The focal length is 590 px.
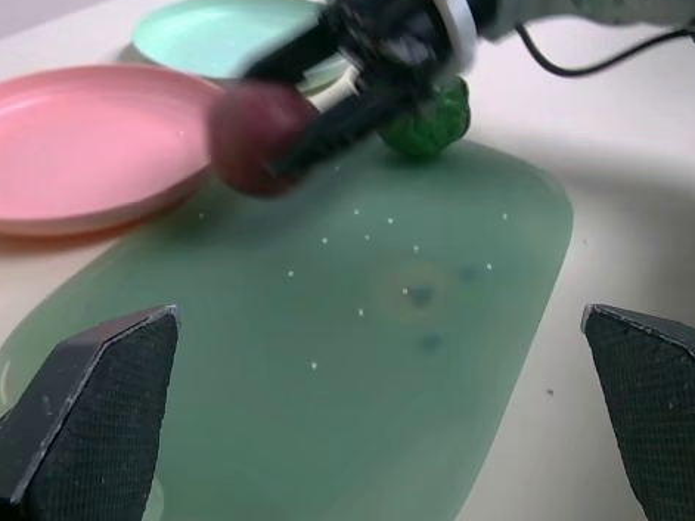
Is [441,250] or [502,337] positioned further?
[441,250]

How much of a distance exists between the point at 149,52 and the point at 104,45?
0.076 meters

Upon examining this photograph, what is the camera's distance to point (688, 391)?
0.074 m

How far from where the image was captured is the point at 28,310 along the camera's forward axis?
0.868 feet

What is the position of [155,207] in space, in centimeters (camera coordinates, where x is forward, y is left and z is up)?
(31.1, 10.3, 2.9)

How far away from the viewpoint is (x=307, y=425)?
22.4 cm

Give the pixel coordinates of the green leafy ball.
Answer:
[425, 120]

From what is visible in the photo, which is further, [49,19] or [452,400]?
[49,19]

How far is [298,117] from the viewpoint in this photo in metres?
0.270

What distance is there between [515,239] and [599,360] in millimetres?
231

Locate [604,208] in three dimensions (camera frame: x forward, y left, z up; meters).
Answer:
(0.351, -0.153, 0.031)

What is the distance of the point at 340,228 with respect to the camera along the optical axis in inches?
12.58

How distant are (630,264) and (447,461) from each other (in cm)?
16.6

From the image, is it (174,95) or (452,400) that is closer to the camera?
(452,400)

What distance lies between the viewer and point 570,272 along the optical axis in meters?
0.305

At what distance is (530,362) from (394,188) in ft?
0.455

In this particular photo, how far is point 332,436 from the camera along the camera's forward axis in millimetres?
221

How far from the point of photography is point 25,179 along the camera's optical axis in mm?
341
